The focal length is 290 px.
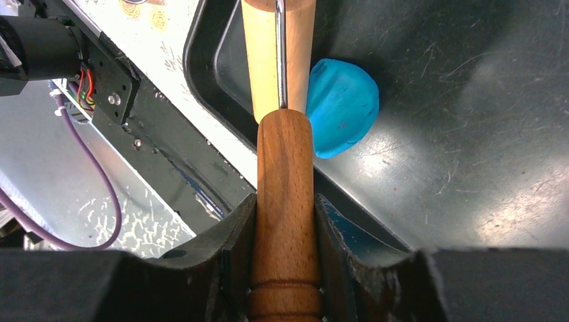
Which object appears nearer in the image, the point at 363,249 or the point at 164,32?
the point at 363,249

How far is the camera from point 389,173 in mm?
223

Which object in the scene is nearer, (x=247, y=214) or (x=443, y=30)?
(x=247, y=214)

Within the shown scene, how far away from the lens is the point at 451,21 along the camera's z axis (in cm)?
17.4

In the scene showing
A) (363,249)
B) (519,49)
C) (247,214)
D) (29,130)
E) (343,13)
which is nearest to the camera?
(363,249)

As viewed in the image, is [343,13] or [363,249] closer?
[363,249]

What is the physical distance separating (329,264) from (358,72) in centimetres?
14.4

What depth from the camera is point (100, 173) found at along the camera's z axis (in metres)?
0.402

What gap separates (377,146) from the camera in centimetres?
22.0

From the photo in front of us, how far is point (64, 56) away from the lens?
1.016ft

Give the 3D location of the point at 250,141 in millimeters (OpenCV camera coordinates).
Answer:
(-31, -19, 246)

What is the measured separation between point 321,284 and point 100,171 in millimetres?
404

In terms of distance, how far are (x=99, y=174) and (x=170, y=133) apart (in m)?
0.161

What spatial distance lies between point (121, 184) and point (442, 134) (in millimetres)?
397

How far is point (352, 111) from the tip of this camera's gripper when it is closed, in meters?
0.089

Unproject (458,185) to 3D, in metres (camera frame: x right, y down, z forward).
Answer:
(0.121, 0.015, 0.203)

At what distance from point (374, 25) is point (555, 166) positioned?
0.142 meters

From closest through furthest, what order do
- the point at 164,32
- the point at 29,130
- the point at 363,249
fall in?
the point at 363,249
the point at 164,32
the point at 29,130

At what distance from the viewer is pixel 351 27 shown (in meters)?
0.200

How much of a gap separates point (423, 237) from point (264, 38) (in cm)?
18.8

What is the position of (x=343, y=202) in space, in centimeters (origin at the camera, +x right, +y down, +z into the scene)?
(4.7, 3.2, 24.4)

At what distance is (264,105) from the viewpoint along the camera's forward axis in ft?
0.645

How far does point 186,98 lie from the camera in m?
0.293

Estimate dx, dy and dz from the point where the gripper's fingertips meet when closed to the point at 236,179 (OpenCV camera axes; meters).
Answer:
(-0.051, -0.003, 0.150)

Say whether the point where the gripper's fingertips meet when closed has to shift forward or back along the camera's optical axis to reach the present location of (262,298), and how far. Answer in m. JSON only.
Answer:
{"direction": "back", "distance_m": 0.050}

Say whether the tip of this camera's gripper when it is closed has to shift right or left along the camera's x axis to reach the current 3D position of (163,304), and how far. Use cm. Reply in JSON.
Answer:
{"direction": "left", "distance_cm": 2.0}

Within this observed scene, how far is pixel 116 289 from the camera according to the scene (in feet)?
0.114
